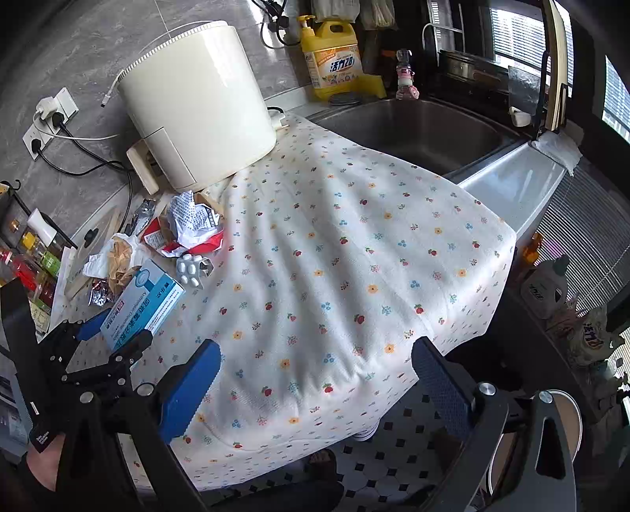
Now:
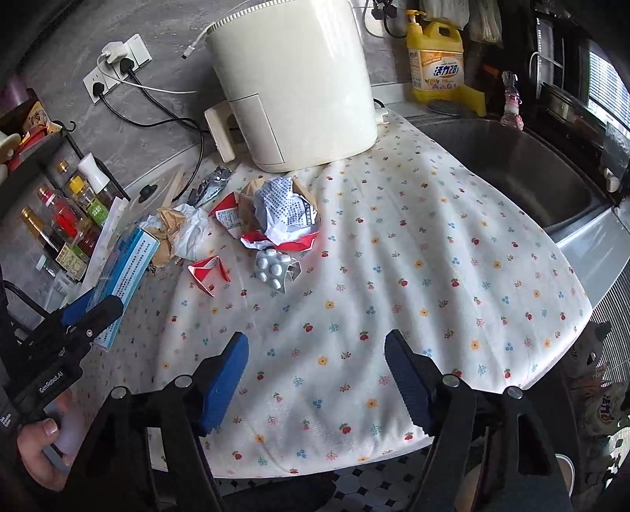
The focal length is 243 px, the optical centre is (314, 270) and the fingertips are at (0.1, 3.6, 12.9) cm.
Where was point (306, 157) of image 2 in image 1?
[214, 173]
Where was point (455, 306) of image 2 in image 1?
[346, 260]
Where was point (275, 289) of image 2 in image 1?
[194, 287]
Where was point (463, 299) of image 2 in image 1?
[354, 253]
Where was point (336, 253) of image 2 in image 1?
[241, 245]
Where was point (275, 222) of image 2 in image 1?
[183, 229]
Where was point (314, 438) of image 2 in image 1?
[243, 407]
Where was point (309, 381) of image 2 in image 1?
[230, 355]
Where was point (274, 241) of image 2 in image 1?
[186, 246]
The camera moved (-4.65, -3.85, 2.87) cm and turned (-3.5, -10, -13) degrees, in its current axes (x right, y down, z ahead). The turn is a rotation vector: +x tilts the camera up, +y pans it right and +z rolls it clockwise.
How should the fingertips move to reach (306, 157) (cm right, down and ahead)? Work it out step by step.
Match in image 1: (214, 173)
Lens distortion: too large to triangulate
Depth ≈ 31.2 cm
Right of the camera ≈ -1.1 cm
Down from the camera ≈ -15.7 cm
Offset = (right, down, depth) - fingertips = (-1.1, -15.7, 31.2) - (0.1, 3.6, 12.9) = (-1.2, -19.3, 18.3) cm
Between the fingers? no
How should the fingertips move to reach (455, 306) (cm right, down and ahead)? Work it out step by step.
Match in image 1: (346, 260)
Lens distortion: too large to triangulate
Depth ≈ 16.5 cm
Right of the camera ≈ 11.0 cm
Down from the camera ≈ 2.8 cm
Offset = (right, down, depth) - fingertips = (11.0, 2.8, 16.5) - (0.1, 3.6, 12.9) = (10.9, -0.8, 3.6) cm
Between the fingers? no
